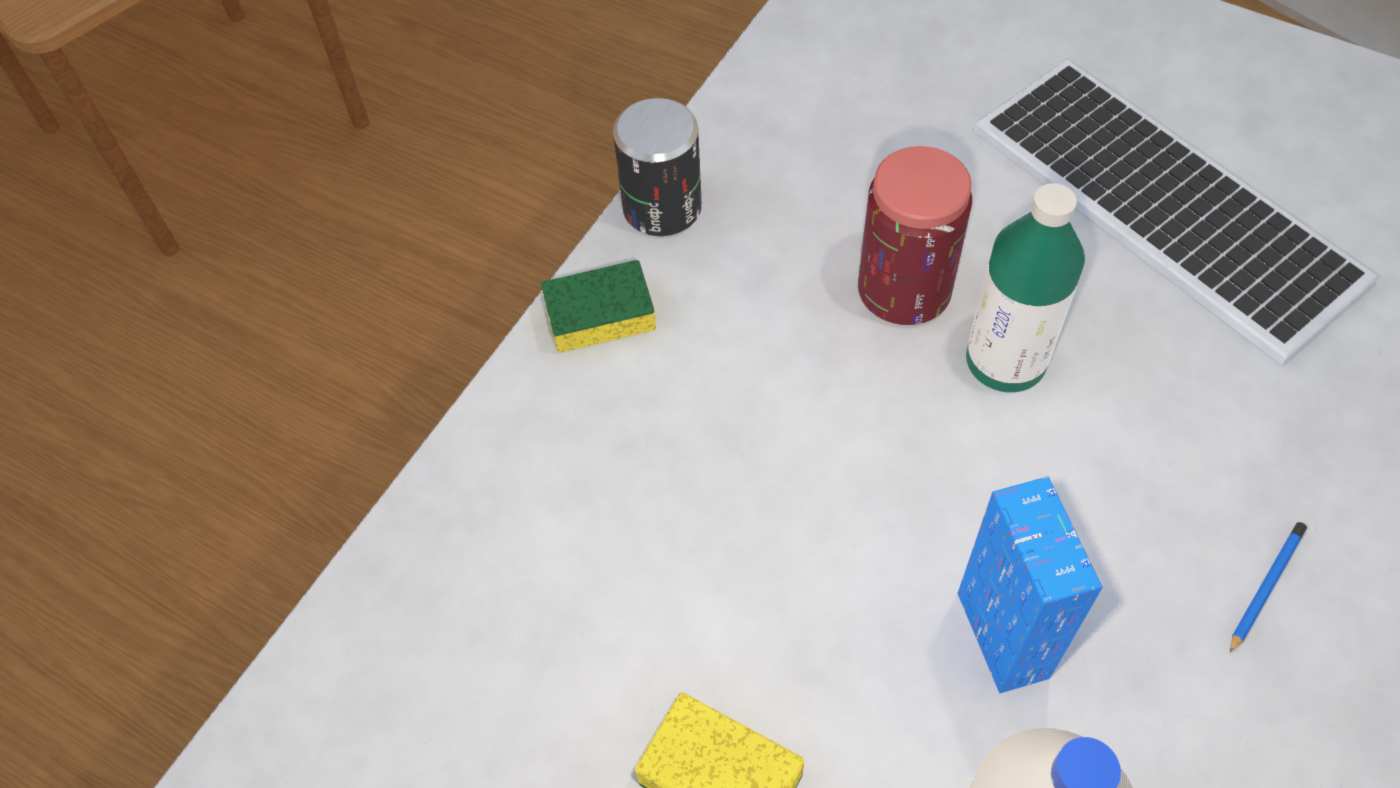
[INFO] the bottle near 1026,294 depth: 98.1 cm.
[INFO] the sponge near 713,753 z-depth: 90.5 cm.
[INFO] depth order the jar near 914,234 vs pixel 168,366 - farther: Pixel 168,366.
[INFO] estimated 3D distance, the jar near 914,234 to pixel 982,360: 12.9 cm.
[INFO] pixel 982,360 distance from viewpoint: 107.8 cm.
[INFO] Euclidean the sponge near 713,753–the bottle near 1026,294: 41.1 cm.
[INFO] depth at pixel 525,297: 200.6 cm.
